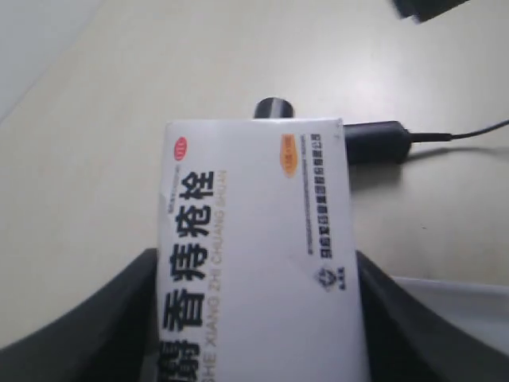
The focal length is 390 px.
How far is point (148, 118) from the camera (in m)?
0.438
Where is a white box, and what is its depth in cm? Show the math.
Location: (254, 199)
Edges: (157, 253), (354, 249)
Apparent size = sqrt((354 - 157)^2 + (253 - 249)^2) = 197 px
Real size ≈ 4.8 cm
Depth = focal length * real size / apparent size = 390 * 4.8 / 197 = 9.5 cm
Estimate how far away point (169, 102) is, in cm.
45.5
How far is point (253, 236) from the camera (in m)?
0.096
